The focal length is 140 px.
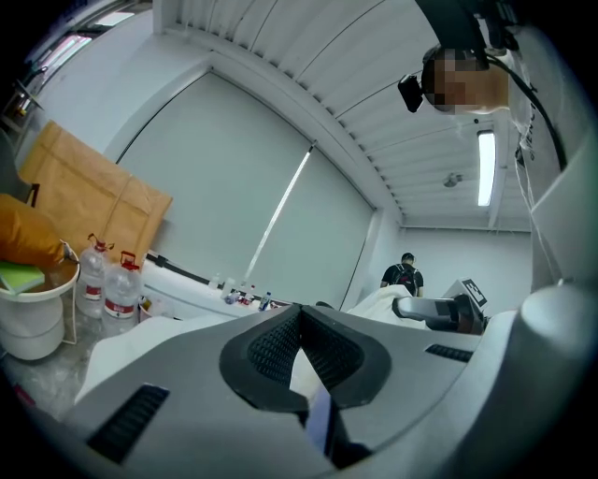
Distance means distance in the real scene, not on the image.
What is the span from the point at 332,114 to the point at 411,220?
10.138 ft

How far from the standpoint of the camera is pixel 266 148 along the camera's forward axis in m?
1.601

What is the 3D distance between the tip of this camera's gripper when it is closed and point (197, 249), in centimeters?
155.4

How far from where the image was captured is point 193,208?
1.222 m

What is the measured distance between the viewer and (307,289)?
2020mm

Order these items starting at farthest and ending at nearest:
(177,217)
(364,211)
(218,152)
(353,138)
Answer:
1. (364,211)
2. (353,138)
3. (218,152)
4. (177,217)

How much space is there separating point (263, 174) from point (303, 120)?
1073mm

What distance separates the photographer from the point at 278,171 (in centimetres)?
171.1

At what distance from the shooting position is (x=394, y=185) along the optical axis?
8.268ft

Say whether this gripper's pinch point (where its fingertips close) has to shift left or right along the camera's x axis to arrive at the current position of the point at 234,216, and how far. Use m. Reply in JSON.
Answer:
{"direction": "left", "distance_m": 0.718}

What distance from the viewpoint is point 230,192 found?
4.643 feet

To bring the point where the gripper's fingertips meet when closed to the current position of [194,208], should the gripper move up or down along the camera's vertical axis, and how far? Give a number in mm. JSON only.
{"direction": "up", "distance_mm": 348}

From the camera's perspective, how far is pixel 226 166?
4.493ft

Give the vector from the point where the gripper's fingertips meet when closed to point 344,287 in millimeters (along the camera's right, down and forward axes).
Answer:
(825, 881, 2359)

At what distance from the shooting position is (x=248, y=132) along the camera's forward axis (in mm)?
1456

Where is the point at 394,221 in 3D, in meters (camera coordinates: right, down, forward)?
(2.349, -0.395, 3.089)

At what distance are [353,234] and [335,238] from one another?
1.587ft

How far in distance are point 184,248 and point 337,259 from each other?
2148 millimetres

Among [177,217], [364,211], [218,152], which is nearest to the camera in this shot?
[177,217]

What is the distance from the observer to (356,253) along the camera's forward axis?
8.574 feet

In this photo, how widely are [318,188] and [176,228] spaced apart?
1874mm

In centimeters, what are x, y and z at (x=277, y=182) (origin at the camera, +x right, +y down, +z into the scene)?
(-27.0, -68.9, 171.3)

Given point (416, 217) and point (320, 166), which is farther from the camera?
point (416, 217)

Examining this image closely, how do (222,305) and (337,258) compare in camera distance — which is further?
(337,258)

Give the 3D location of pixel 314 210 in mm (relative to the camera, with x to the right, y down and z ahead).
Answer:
(220, -398, 2028)

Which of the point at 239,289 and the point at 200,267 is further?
the point at 239,289

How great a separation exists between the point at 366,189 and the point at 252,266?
8.073 feet
